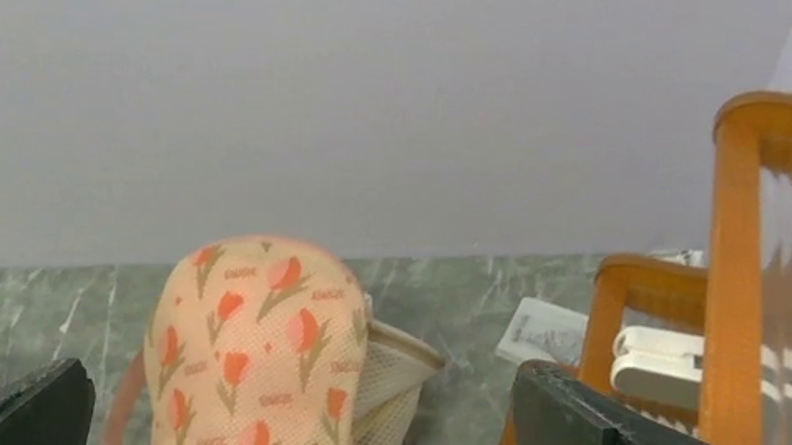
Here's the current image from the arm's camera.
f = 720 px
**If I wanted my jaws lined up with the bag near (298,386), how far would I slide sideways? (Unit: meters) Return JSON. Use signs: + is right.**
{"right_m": -0.015}

